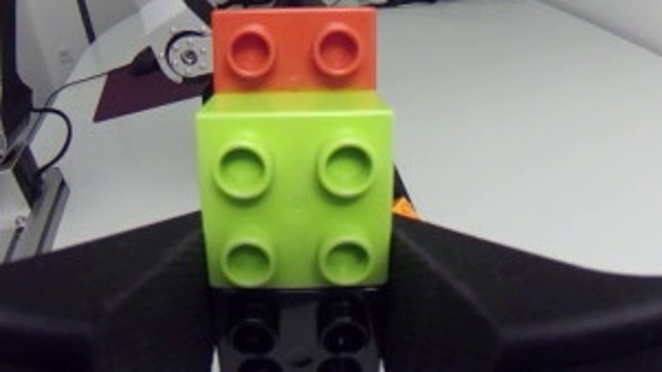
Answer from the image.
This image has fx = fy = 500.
Can you tell if the surface at (126, 146) is closer to the camera than the surface at (394, 42)?

yes

Find the depth of the surface at (111, 139). A rough figure will do. Say it as you would aloud.

sixty-eight centimetres

The surface at (300, 192) — depth? A rough figure will do. Say it as you would aloud.

eight centimetres

Does the surface at (601, 56) appear deeper in the image than the surface at (5, 16)?

yes

how far is it the surface at (601, 56) to the surface at (300, 192)
A rough figure will do. Say it as you would aloud.

seventy-six centimetres

Depth to the surface at (410, 181), please. A rough figure will do. Say it as you would aloud.

fifty-one centimetres

